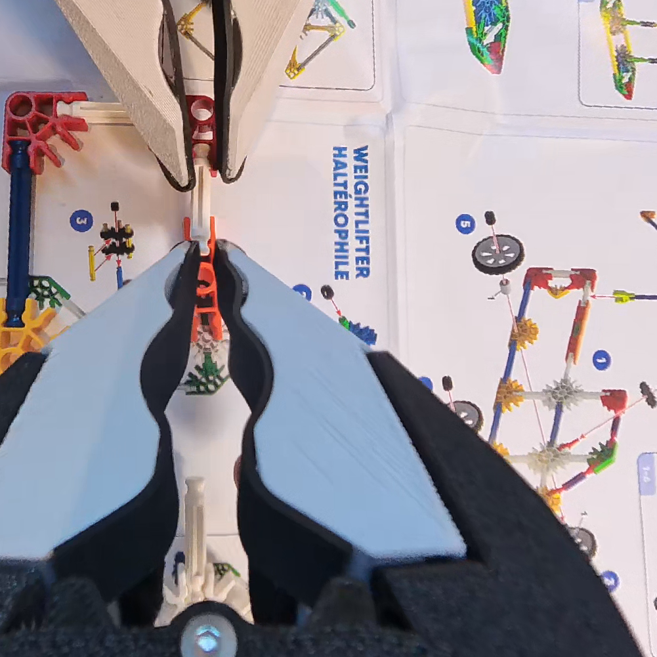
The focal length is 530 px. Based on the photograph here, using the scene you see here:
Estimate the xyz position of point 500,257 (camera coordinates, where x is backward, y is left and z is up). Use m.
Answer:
(-0.194, -0.054, 0.025)

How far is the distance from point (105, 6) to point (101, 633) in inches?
4.55

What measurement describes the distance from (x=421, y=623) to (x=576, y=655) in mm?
15

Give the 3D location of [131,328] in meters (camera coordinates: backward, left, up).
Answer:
(-0.095, 0.038, 0.000)

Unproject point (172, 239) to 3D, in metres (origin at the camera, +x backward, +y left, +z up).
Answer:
(-0.157, 0.050, 0.028)

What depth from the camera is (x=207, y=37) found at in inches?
6.35

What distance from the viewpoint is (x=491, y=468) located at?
82mm

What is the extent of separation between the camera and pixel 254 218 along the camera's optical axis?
0.166 m

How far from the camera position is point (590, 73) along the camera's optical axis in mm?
208

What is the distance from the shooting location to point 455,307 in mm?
188

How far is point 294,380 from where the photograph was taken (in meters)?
0.091

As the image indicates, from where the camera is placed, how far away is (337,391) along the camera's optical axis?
90 mm

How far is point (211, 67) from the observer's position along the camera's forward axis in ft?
0.529

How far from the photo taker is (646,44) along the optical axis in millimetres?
216

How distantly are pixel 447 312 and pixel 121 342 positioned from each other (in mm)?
121
